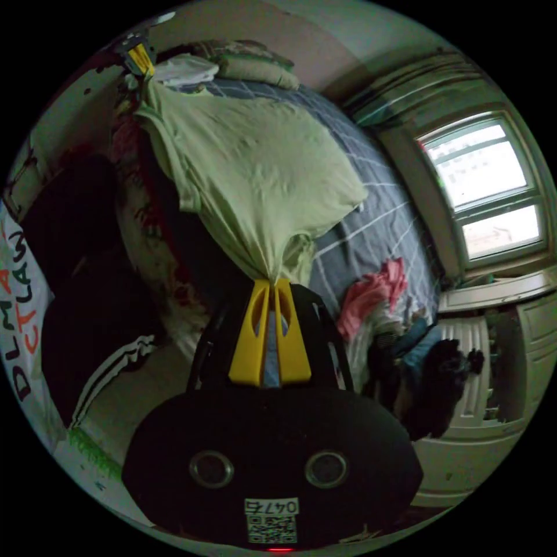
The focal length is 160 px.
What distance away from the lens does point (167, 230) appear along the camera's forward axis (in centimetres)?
27.7

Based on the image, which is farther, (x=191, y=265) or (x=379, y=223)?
(x=379, y=223)

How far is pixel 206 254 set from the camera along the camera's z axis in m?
0.30

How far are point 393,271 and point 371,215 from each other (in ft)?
1.09

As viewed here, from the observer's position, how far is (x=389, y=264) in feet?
2.37

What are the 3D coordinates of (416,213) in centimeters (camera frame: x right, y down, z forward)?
(176.7, -89.2, 155.9)

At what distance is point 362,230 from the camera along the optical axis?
70.3cm

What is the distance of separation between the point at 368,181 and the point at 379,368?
1.07m

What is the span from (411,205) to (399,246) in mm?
1187

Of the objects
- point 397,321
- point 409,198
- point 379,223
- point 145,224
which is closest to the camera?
point 145,224

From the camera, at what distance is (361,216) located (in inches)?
28.21

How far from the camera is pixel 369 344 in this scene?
56.8cm

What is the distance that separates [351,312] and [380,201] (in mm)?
896

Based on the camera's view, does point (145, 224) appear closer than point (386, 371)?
Yes

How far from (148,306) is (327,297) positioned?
1.582 feet

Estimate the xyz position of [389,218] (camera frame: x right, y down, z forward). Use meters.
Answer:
(0.769, -0.453, 0.948)

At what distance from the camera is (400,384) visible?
0.41m

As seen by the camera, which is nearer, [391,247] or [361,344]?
[361,344]

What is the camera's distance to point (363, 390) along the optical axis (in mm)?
526

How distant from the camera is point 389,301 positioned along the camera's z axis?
57.1cm

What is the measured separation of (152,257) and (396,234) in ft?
4.44

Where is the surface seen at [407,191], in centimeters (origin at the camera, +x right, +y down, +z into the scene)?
(162.5, -116.3, 149.8)

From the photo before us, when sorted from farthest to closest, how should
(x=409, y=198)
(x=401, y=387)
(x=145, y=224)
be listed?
(x=409, y=198)
(x=401, y=387)
(x=145, y=224)
